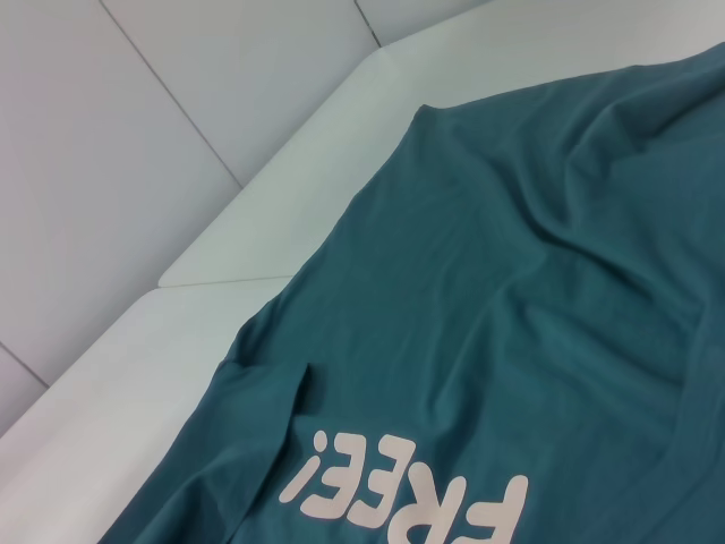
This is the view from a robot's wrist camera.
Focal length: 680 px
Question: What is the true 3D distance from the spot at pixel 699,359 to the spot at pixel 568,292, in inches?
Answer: 3.9 in

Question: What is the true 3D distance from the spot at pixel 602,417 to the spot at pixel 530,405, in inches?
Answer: 1.6 in

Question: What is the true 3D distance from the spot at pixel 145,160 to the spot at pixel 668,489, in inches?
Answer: 32.2 in

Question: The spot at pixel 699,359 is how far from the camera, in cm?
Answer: 32.2 cm

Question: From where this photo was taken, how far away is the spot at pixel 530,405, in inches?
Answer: 14.3 in

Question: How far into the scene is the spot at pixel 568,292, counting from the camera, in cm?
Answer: 41.1 cm

